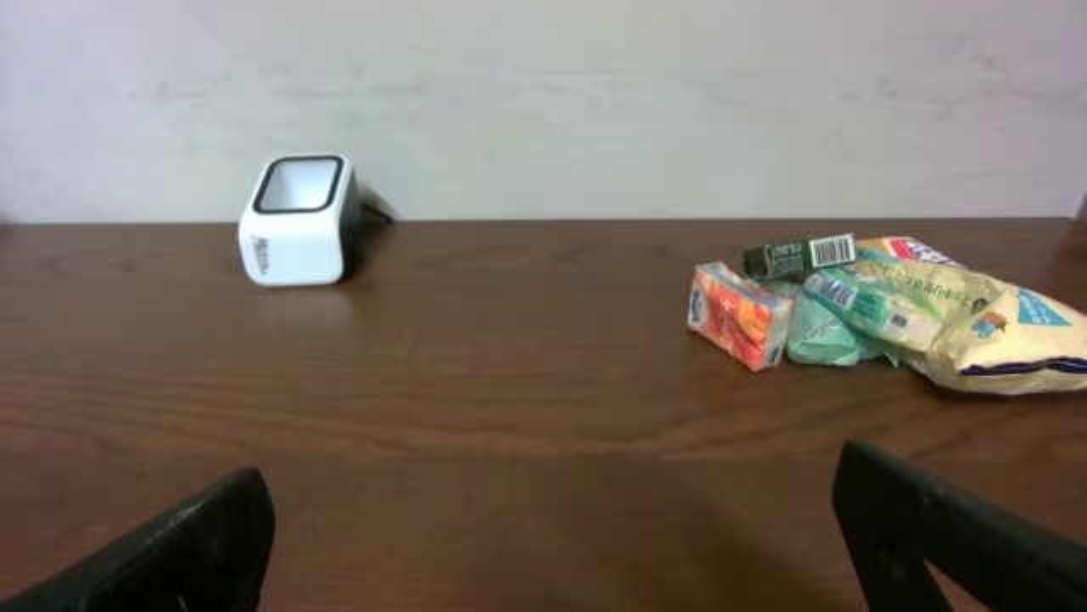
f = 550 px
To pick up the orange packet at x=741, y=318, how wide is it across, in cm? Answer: Probably around 5.2 cm.
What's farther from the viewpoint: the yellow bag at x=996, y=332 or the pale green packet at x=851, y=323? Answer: That's the pale green packet.
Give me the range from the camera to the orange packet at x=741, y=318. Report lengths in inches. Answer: The orange packet at x=741, y=318 sits about 14.4 in away.
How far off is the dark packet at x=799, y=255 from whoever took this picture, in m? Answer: Roughly 0.392 m from the viewpoint.
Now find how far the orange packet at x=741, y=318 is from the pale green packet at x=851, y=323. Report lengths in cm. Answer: It comes to 7.2 cm.
